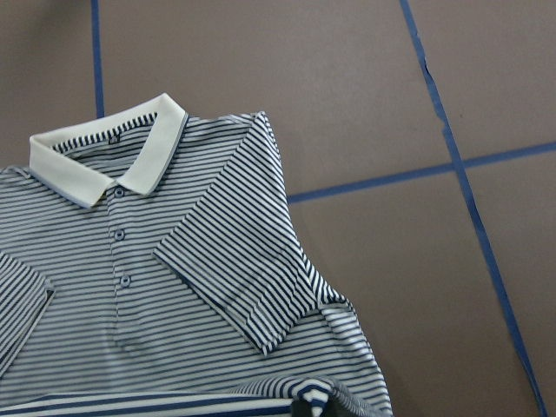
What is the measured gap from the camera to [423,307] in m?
0.40

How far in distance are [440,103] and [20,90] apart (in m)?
0.52

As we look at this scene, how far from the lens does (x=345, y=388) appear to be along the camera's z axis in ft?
1.18

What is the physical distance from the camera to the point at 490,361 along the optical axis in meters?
0.38

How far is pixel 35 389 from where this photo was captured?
0.40m

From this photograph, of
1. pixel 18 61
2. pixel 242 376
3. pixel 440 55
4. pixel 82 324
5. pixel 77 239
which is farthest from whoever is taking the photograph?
pixel 18 61

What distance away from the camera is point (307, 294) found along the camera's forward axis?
1.281 feet

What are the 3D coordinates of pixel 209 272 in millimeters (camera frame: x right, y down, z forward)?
(-71, 67, 411)

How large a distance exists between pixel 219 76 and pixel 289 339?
12.67 inches

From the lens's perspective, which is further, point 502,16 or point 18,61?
point 18,61

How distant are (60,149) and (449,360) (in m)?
0.48

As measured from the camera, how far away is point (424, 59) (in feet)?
1.58

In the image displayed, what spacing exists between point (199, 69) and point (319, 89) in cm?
15.3

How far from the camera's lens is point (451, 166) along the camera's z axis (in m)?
0.44

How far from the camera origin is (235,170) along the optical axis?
44.5 cm

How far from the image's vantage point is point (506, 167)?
1.429 ft

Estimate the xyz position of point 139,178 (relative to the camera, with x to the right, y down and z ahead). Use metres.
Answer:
(-0.159, -0.033, 0.458)

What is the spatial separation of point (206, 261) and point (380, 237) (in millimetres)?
184

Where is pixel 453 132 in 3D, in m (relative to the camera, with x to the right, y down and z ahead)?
(0.195, -0.084, 0.451)

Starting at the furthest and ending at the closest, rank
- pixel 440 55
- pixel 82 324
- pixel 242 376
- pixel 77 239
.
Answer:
pixel 440 55 > pixel 77 239 > pixel 82 324 > pixel 242 376

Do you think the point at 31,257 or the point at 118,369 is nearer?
the point at 118,369

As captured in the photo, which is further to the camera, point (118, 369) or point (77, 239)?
point (77, 239)

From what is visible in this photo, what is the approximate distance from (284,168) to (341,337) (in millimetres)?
192
